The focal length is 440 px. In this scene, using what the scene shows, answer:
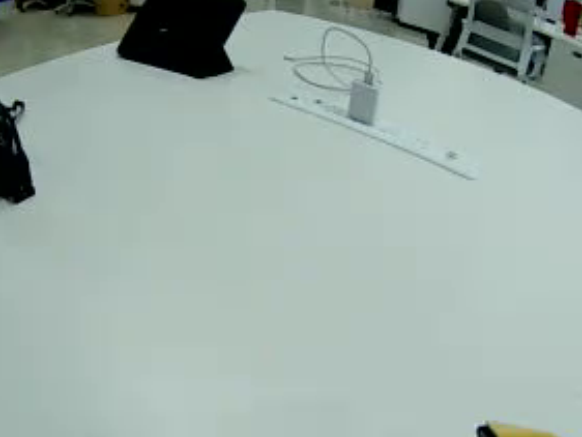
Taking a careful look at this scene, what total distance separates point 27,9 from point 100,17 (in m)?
1.26

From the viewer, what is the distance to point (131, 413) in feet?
0.73

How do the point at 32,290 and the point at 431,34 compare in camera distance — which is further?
the point at 431,34

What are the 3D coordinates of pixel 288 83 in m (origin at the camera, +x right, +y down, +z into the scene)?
(0.002, -0.211, 0.672)

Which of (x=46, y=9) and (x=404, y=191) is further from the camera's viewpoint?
(x=46, y=9)

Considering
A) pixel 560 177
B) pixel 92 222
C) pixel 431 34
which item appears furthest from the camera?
pixel 431 34

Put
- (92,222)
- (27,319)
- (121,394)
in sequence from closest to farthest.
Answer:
1. (121,394)
2. (27,319)
3. (92,222)

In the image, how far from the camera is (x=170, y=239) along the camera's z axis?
1.138 feet

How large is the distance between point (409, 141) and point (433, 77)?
0.35 metres

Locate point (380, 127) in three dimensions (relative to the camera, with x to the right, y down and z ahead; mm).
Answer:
(121, -119, 569)

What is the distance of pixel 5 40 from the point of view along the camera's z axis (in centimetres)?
342.8

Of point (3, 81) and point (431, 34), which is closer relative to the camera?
point (3, 81)

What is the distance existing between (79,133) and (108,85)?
0.17m

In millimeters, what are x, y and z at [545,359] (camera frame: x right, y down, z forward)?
(204, 105, 290)

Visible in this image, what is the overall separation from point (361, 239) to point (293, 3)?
499.0 centimetres

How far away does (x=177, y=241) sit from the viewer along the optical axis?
0.35m

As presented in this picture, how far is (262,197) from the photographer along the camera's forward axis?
0.41 metres

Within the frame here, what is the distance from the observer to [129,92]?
0.59 metres

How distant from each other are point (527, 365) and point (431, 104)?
1.622 ft

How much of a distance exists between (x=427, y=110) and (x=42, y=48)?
3706 millimetres

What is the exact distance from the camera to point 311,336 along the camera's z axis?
28.6cm

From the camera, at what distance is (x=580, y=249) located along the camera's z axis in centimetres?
41.2

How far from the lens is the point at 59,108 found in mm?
536
